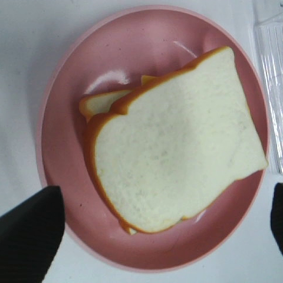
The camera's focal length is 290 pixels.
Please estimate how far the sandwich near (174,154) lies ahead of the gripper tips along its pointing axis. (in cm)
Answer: 8.0
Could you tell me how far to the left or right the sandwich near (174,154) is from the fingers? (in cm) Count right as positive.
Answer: 0.6
